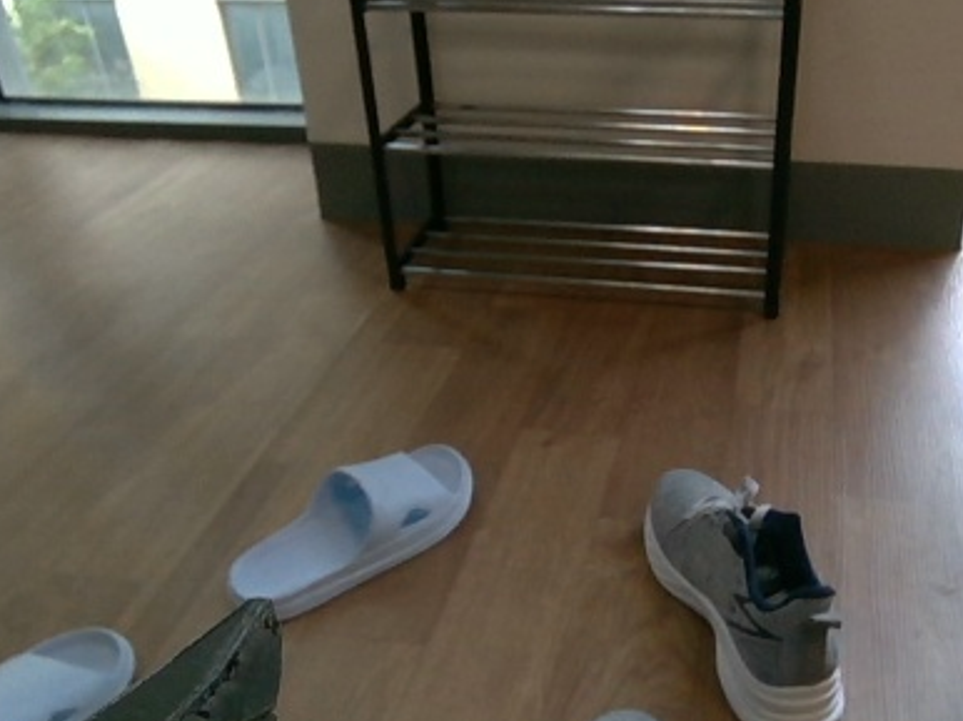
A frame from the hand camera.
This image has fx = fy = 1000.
the slipper near column 375, row 512 measured length (centimeters): 23.1
farther of the rack near column 729, row 263 and the shoe near column 724, row 550: rack
